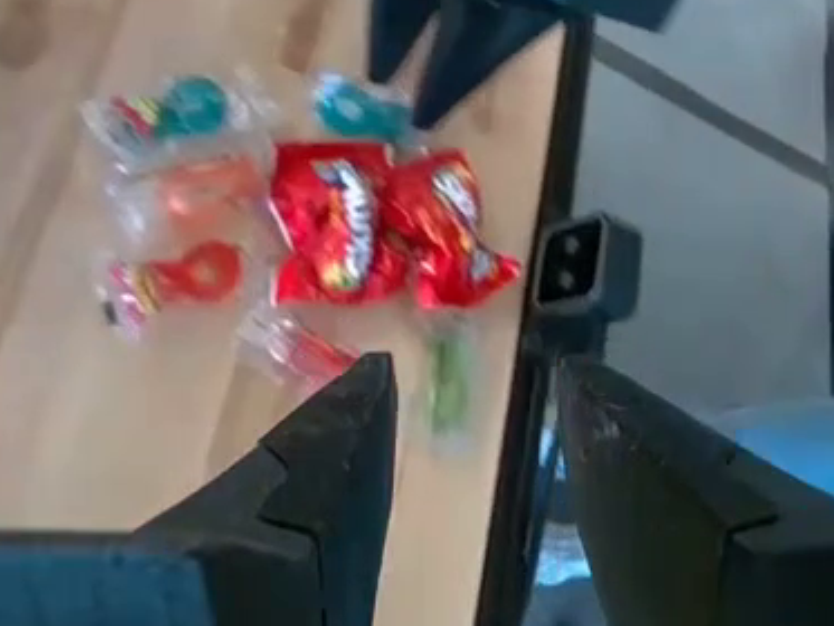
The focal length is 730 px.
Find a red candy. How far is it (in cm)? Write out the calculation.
Position in the image: (430, 188)
Opposite edges: (407, 163), (478, 302)
Span in the image = √((478 − 407)² + (302 − 163)²) = 156 px
Actual span ≈ 7.4 cm
Distance from the camera = focal length × actual span / span in the image = 730 × 7.4 / 156 = 34.6 cm
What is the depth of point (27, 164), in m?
0.275
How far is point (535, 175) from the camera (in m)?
0.395
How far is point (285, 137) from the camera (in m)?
0.328
